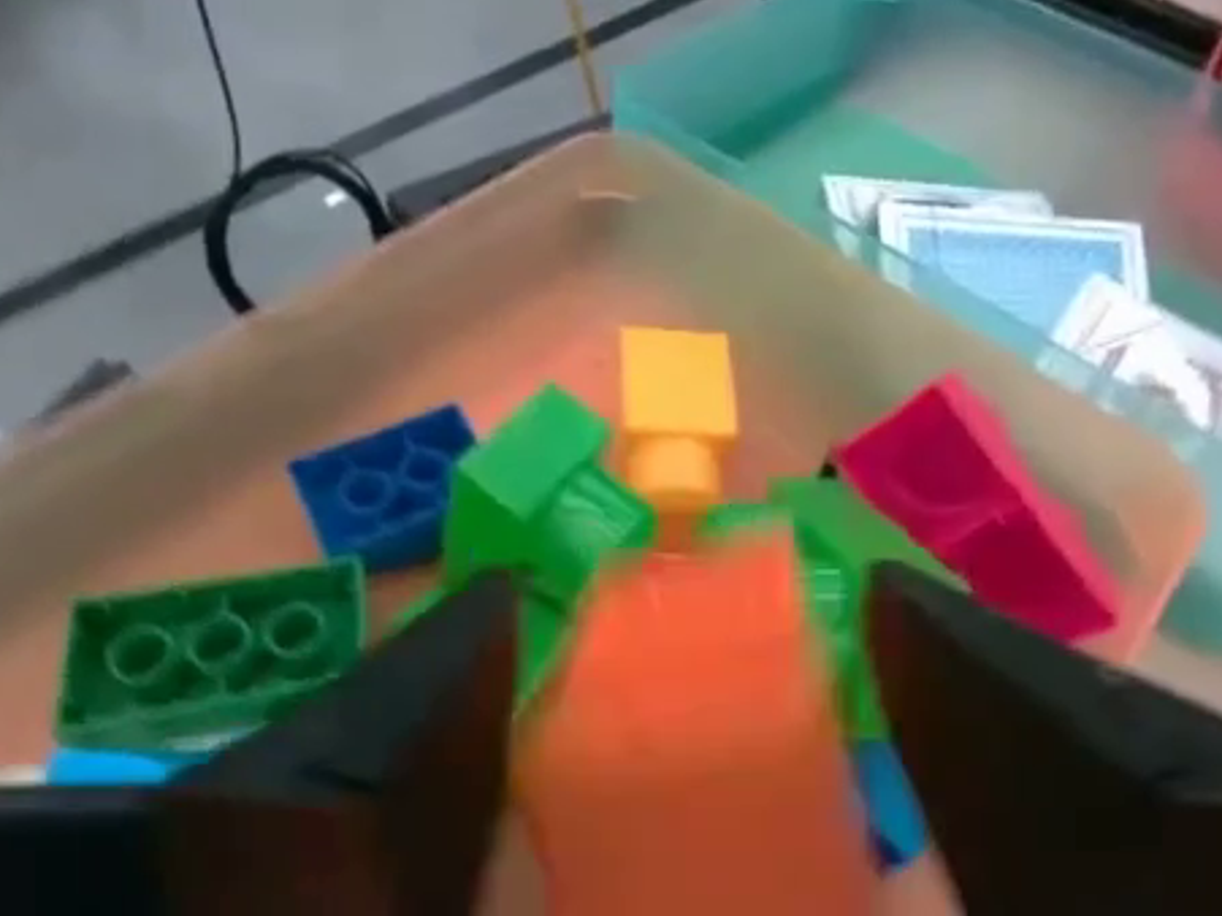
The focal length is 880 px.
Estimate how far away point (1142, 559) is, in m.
0.191
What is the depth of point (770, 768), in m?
0.094
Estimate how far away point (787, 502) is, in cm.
19.1
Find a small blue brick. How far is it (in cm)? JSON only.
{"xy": [372, 483], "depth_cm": 21.7}
